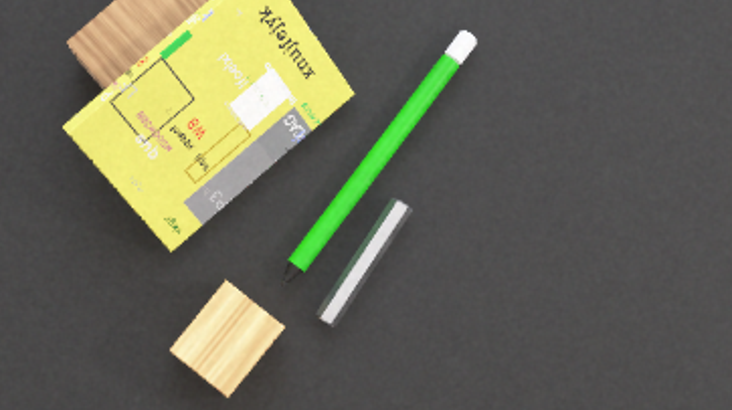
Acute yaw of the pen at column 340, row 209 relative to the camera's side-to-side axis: 53°
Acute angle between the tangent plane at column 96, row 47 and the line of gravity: 90°
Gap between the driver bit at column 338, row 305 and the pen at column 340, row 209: 1.0 centimetres
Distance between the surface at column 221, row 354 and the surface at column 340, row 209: 7.7 centimetres
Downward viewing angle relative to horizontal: 84°
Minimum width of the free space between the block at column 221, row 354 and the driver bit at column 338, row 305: 1.4 centimetres
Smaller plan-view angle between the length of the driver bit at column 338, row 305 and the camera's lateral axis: 57°
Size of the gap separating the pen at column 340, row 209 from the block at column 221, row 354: 1.2 centimetres
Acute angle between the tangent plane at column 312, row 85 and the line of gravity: 52°
